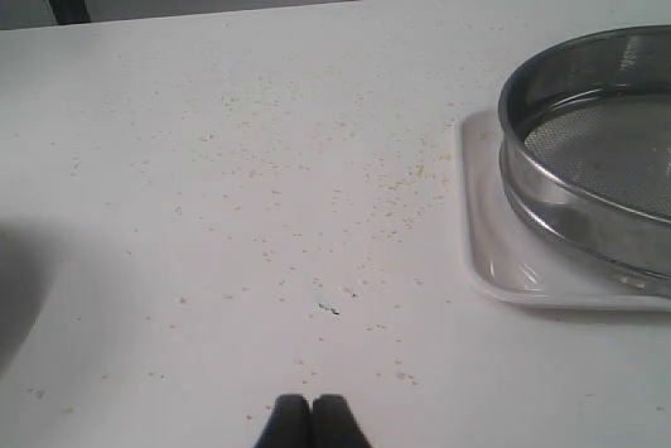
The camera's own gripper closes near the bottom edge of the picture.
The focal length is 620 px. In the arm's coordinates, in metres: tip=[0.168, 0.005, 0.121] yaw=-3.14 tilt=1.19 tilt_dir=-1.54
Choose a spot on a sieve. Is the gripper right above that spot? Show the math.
Sieve: pixel (604, 201)
Where the gripper would land: below the image
Gap right in the image ≈ 0.130 m
Gap up in the image ≈ 0.165 m
Image right, in the arm's axes = (cos(yaw), sin(yaw)) = (cos(-3.14), sin(-3.14)) = (-1.000, -0.002)
Image up, in the arm's axes = (-sin(yaw), cos(yaw)) = (0.002, -1.000)
Move = gap right × image right + gap up × image up = 0.130 × (-1.000, -0.002) + 0.165 × (0.002, -1.000) = (-0.130, -0.165) m
New position = tip + move = (0.168, 0.005) + (-0.130, -0.165) = (0.038, -0.160) m
Length of the move = √((-0.130)² + (-0.165)²) = 0.210 m
Lined up (within 0.02 m)? 0.210 ≥ 0.02, so no
